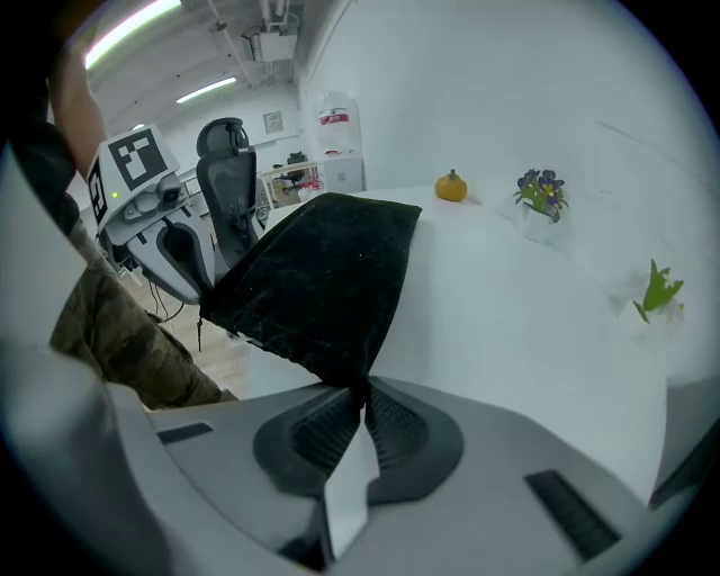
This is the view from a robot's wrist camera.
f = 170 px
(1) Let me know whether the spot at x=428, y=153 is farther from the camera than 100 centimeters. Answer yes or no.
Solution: No.
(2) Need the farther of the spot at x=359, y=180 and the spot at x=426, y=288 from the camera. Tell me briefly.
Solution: It's the spot at x=359, y=180.
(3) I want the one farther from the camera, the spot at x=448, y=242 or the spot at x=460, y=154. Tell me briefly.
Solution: The farther one is the spot at x=460, y=154.
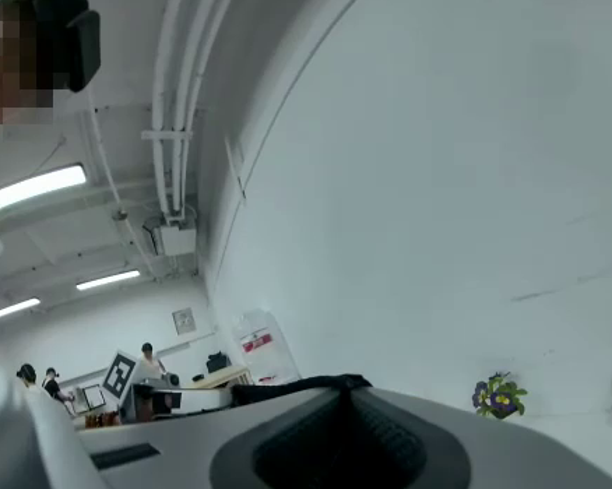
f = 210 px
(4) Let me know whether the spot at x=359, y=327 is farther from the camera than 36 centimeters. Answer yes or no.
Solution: Yes.
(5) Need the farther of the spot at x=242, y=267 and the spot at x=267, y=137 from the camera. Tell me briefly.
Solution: It's the spot at x=242, y=267.
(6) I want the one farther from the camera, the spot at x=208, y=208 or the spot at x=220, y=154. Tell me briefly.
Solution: The farther one is the spot at x=208, y=208.
